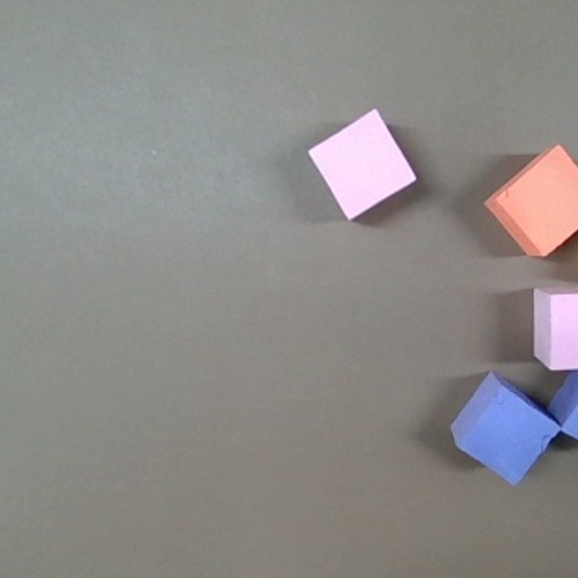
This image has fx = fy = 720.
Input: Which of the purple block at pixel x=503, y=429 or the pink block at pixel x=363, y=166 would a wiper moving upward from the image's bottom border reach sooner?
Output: The purple block
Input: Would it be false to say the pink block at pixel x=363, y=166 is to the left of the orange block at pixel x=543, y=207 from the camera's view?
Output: No
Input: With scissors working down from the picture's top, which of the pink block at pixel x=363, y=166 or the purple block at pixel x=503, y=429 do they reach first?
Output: The pink block
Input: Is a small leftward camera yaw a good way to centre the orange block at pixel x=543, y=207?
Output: No
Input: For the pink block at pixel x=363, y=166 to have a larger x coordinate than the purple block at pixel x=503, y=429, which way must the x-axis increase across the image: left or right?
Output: Left
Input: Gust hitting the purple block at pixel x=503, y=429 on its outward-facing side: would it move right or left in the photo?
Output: Left
